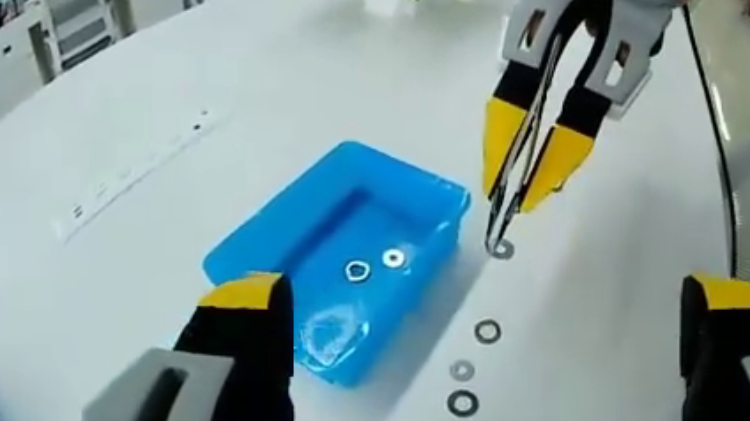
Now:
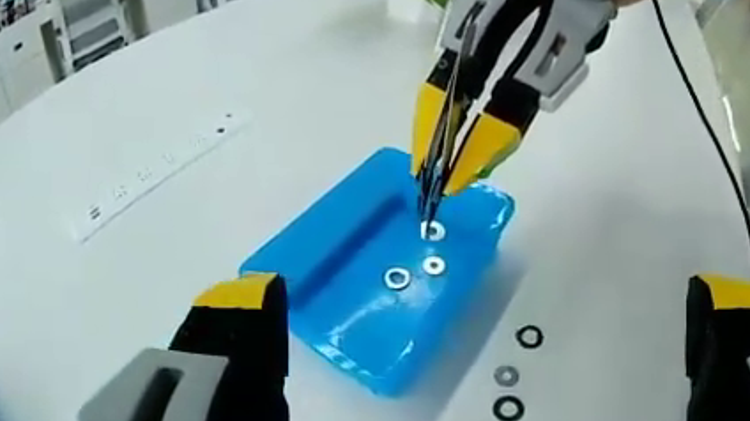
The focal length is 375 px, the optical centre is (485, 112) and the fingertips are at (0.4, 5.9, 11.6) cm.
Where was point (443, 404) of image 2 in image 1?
[397, 396]
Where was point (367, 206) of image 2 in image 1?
[329, 199]
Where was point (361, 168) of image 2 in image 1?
[323, 161]
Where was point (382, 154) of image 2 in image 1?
[345, 147]
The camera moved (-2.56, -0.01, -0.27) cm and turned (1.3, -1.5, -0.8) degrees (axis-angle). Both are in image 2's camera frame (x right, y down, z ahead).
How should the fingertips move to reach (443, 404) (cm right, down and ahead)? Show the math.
Match in image 1: (397, 396)
Lens distortion: too large to triangulate
Estimated depth: about 17.7 cm
Right of the camera: about -2.6 cm
Down from the camera: about 17.8 cm
Offset = (right, down, depth) - fingertips = (-2.6, 17.8, 17.7) - (0.4, 5.9, 11.6) = (-3.0, 11.9, 6.1) cm
If I closed now, would that point be between the fingertips? no
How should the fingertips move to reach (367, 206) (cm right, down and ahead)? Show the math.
Match in image 1: (329, 199)
Lens distortion: too large to triangulate
Estimated depth: about 29.5 cm
Right of the camera: about -9.9 cm
Down from the camera: about 7.8 cm
Offset = (right, down, depth) - fingertips = (-9.9, 7.8, 29.5) - (0.4, 5.9, 11.6) = (-10.3, 1.9, 17.9) cm
If I closed now, would that point be between the fingertips? no
